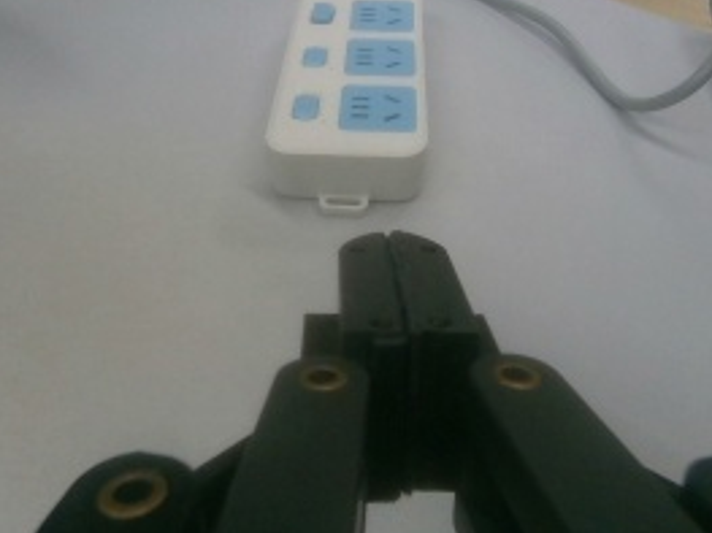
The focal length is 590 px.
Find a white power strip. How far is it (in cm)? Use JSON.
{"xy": [345, 139], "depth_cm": 25.6}
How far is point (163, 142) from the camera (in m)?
0.301
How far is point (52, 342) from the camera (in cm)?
22.5
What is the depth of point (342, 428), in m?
0.063
